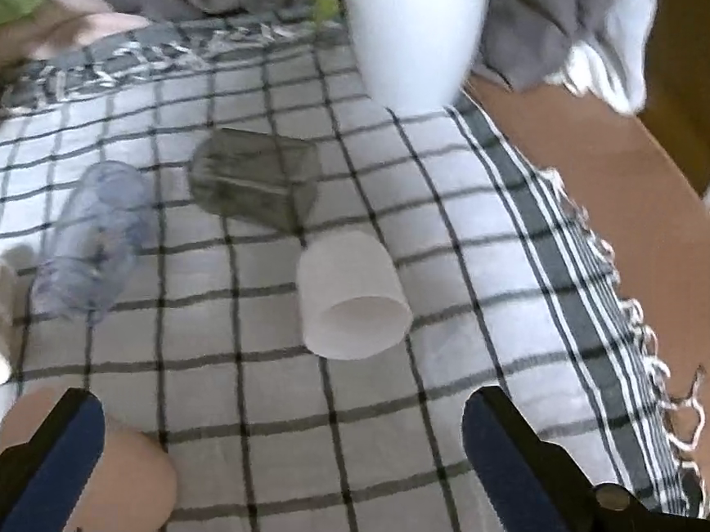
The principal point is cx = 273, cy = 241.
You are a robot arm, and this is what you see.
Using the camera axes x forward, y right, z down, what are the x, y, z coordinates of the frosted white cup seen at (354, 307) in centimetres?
(29.4, 4.3, 3.0)
